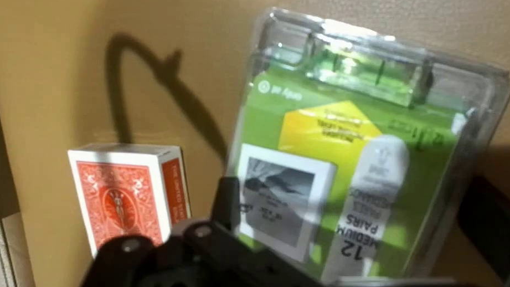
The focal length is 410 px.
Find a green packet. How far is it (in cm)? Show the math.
Position in the image: (370, 112)
Endpoints: (237, 123), (461, 191)
Apparent span = √((461 - 237)² + (191 - 123)²) = 234 px
Physical span ≈ 8.9 cm
Depth = focal length · physical span / apparent span = 410 · 8.9 / 234 = 15.6 cm
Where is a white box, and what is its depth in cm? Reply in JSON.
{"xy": [129, 175], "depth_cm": 20.6}
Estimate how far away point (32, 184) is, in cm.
33.9
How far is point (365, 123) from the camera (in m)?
0.14
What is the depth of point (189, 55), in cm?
20.3
